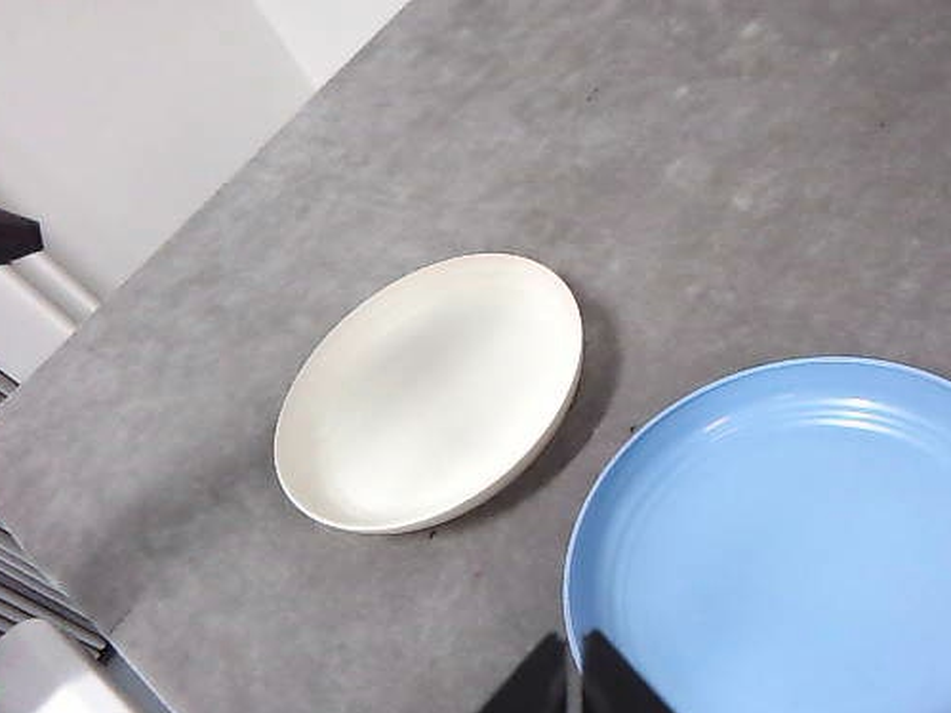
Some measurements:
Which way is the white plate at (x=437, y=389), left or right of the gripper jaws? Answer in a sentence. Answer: To reach the white plate at (x=437, y=389), the hand has to go left.
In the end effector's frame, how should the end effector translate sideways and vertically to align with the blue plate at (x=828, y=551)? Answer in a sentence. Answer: Aligning the claw with the blue plate at (x=828, y=551) in the gripper's own frame takes 108 millimeters to the right and 97 millimeters down.
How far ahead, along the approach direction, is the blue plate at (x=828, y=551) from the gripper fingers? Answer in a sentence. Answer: Along the gripper's pointing direction, the blue plate at (x=828, y=551) lies ahead of the fingertips by 219 millimeters.
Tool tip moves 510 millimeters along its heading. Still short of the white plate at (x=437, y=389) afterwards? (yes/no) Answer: no
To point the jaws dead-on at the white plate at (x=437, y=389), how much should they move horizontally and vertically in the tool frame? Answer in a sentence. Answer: In the end effector's frame, pointing the fingers straight at the white plate at (x=437, y=389) calls for a shift of 81 millimeters to the left and 81 millimeters down.
